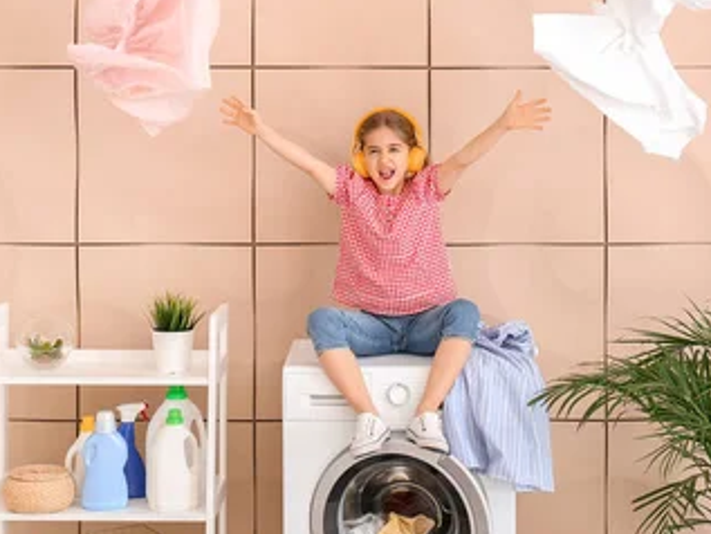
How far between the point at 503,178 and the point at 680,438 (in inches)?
34.2

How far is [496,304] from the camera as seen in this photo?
363 cm

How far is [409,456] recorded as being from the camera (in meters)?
3.10

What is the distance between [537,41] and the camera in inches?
124

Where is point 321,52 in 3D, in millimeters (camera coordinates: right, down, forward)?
(-80, -511, 3601)

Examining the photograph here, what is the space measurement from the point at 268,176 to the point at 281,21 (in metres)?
0.37

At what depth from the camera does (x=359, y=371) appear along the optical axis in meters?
3.14

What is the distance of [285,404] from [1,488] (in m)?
0.78

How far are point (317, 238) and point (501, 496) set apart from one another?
0.84 meters

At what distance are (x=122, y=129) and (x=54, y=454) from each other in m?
0.81

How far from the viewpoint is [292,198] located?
3.62 meters

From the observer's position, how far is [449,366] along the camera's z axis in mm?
3116

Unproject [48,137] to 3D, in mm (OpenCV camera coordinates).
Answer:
(-741, -311, 3626)

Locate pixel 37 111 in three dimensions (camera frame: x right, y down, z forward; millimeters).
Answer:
(-766, -375, 3620)

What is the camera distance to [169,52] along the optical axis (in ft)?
10.6

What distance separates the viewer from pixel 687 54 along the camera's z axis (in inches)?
142

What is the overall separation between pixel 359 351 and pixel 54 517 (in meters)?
0.76

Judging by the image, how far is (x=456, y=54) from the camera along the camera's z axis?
142 inches
